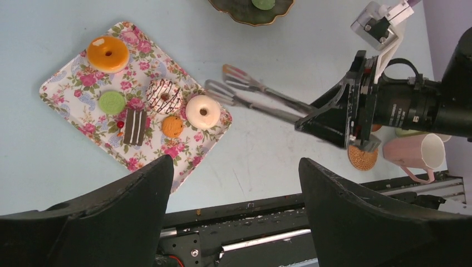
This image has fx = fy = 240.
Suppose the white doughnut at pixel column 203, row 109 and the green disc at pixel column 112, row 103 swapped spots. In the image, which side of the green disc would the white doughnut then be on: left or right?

left

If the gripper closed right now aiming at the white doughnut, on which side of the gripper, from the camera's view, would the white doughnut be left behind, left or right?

left

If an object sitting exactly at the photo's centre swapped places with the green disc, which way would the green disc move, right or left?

right

